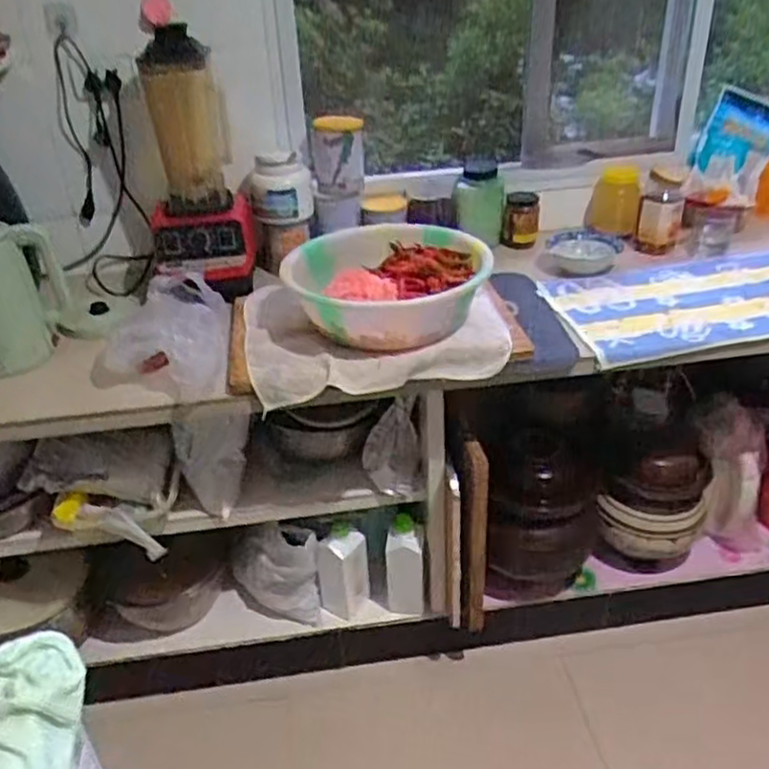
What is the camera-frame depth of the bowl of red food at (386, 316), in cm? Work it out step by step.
Opposite edges: (279, 270), (492, 270)
Real size parallel to the image plane ≈ 37.5 cm
Apparent size = 492 - 279 = 213 px
Focal length ≈ 730 px
Distance = focal length * real size / apparent size = 730 * 37.5 / 213 = 128.5 cm
